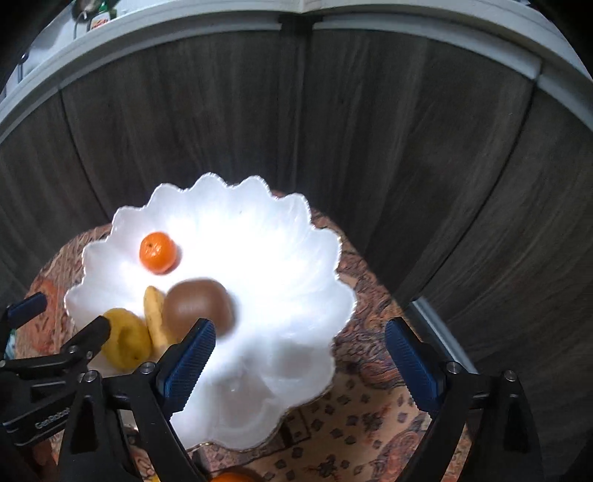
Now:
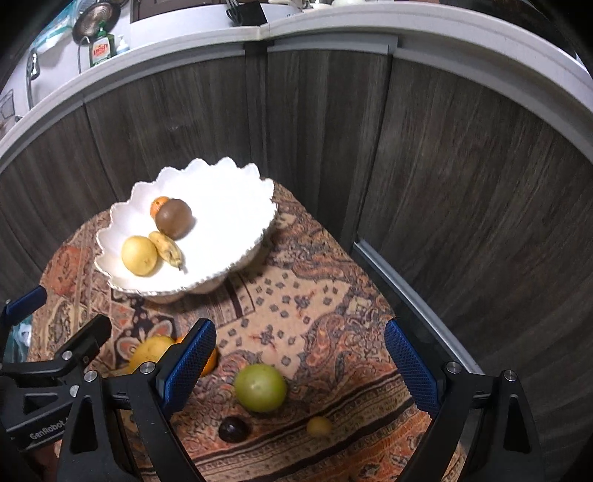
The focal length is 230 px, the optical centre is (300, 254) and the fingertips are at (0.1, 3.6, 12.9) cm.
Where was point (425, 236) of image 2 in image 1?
[513, 326]
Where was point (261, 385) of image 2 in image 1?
out of view
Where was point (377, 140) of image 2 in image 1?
[489, 193]
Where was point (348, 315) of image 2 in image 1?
[423, 430]
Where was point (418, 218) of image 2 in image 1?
[513, 305]
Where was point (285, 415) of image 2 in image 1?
out of view
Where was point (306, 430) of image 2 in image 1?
out of view
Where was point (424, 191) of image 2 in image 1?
[531, 279]
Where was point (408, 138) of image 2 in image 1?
[535, 208]
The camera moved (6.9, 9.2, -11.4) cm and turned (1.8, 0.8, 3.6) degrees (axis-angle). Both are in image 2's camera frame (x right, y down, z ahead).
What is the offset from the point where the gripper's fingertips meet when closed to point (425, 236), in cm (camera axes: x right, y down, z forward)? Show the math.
Match in image 1: (513, 326)
Lens distortion: too large to triangulate
Estimated depth ≈ 27.5 cm
Right of the camera ≈ 16.8 cm
Down from the camera ≈ -2.4 cm
Offset = (right, down, depth) - fingertips = (16.8, -2.4, 27.5) - (0.1, 3.6, 12.9) = (16.7, -6.0, 14.6) cm
Between the fingers? no
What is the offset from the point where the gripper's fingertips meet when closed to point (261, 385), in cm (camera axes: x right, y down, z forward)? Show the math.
Match in image 1: out of view, so can't triangulate
Estimated depth ≈ 16.7 cm
Right of the camera ≈ -3.2 cm
Down from the camera ≈ 10.8 cm
Offset = (right, down, depth) - fingertips = (-3.2, 10.8, 16.7) - (0.1, 3.6, 12.9) = (-3.3, 7.2, 3.8) cm
Between the fingers? no
